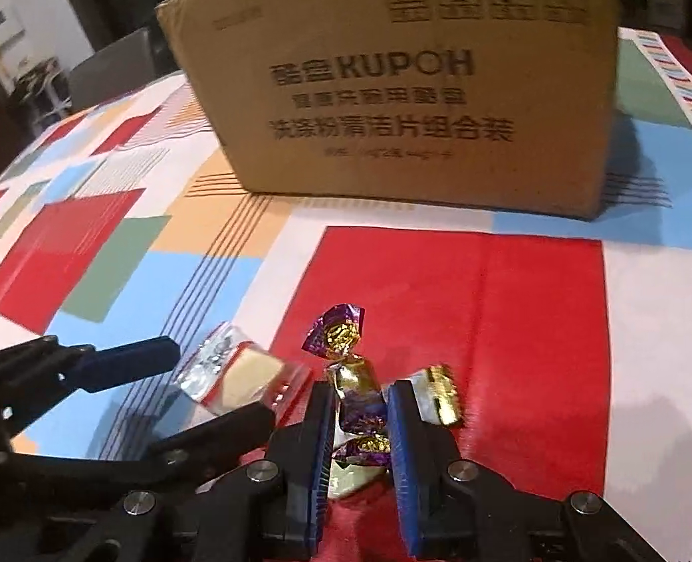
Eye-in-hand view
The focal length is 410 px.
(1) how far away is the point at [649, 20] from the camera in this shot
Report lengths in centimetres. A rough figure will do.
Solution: 198 cm
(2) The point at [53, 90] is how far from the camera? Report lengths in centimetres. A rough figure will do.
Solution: 157 cm
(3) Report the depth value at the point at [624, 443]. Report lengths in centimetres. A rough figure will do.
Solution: 12 cm
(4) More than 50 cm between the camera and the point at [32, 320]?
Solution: No
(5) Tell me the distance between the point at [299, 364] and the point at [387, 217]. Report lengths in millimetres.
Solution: 101 mm
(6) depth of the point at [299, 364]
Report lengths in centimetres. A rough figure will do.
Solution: 19 cm
